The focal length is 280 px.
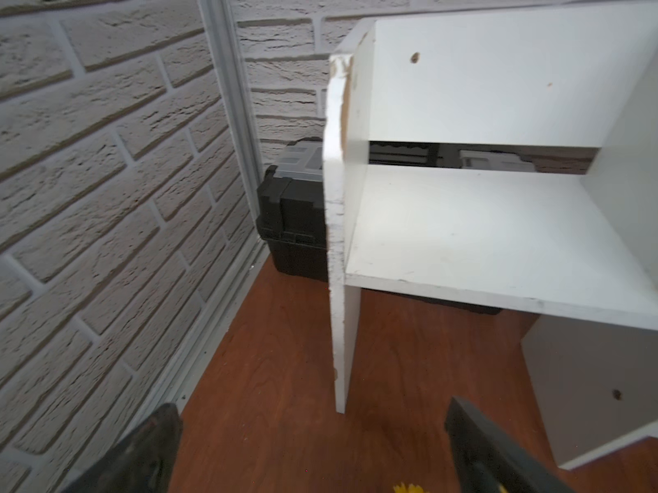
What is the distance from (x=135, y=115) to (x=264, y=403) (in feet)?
1.267

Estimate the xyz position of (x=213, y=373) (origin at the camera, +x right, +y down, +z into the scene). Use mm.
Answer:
(-173, 176, 398)

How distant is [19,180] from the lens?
0.236 m

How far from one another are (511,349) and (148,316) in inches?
21.10

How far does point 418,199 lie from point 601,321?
13.5 cm

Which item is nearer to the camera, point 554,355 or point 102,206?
point 102,206

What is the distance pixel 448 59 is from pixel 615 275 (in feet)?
0.579

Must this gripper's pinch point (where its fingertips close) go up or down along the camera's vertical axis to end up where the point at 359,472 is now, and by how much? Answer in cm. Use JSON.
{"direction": "down", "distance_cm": 18.9}

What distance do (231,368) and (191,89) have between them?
1.327 feet

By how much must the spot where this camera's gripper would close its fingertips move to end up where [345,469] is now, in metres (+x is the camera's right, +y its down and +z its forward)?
(0.023, 0.189, 0.221)

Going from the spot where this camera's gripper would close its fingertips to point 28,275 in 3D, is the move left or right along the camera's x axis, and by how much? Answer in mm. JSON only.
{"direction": "left", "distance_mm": 283}

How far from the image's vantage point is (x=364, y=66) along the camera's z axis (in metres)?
0.171

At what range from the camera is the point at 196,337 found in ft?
1.530

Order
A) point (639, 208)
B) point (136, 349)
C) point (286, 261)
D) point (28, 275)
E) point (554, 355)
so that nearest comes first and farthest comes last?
1. point (639, 208)
2. point (28, 275)
3. point (554, 355)
4. point (136, 349)
5. point (286, 261)

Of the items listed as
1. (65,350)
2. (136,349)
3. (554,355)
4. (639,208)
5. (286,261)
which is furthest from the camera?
(286,261)

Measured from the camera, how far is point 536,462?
68mm

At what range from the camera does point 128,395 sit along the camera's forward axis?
0.376 m

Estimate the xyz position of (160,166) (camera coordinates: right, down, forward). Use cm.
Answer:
(-24.0, -10.6, 38.3)

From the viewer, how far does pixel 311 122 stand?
545 mm

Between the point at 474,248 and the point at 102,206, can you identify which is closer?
the point at 474,248

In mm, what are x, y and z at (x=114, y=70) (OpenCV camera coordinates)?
(-245, -187, 307)

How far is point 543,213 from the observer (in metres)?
0.225

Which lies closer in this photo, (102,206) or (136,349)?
(102,206)

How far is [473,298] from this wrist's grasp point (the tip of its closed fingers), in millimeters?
126

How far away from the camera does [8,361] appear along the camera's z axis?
240 millimetres

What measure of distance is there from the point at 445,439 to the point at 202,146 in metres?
0.533

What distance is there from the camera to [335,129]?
5.28 inches
